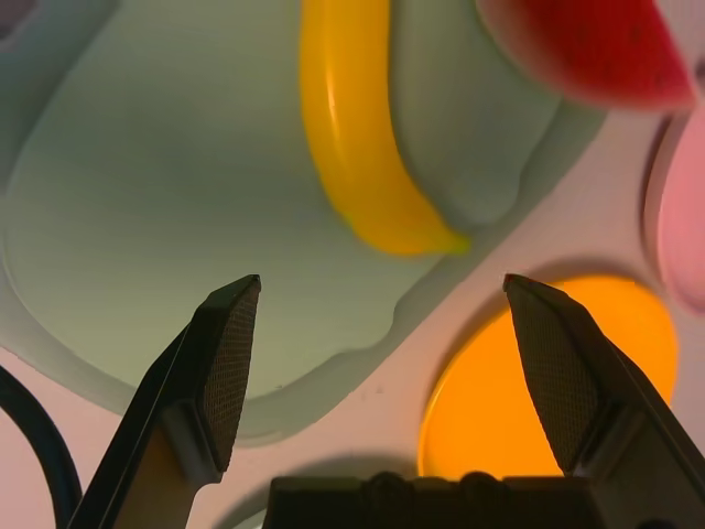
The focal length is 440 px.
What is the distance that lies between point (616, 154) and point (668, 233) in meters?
0.067

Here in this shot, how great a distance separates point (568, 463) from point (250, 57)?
180 millimetres

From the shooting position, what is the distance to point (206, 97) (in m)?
0.182

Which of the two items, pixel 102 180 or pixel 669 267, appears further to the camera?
pixel 669 267

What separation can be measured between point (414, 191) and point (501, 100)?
0.068 metres

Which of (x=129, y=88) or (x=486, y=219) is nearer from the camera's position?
(x=129, y=88)

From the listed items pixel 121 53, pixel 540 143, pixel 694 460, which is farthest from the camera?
pixel 540 143

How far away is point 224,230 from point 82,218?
0.196 feet

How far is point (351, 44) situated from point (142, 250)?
0.127 meters

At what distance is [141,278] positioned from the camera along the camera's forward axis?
200mm

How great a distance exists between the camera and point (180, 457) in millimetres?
82

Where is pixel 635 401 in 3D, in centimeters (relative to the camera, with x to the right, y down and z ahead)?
(5.1, 2.4, 7.6)

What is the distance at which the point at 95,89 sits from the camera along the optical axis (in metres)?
0.171

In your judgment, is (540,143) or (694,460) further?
(540,143)

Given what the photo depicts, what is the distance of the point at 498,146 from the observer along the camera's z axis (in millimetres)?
218

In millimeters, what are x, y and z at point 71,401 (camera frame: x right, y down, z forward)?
(-138, 69, 215)

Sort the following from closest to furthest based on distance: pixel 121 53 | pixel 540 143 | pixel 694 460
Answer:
pixel 694 460
pixel 121 53
pixel 540 143

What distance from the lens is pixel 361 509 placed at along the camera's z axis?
61 mm

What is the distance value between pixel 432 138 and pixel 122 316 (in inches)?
6.70

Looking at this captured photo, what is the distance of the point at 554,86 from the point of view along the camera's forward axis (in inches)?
7.90

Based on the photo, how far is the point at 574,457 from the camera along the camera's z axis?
87 mm

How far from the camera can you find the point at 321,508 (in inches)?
2.41

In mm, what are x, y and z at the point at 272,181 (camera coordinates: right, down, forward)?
(-34, -38, 199)
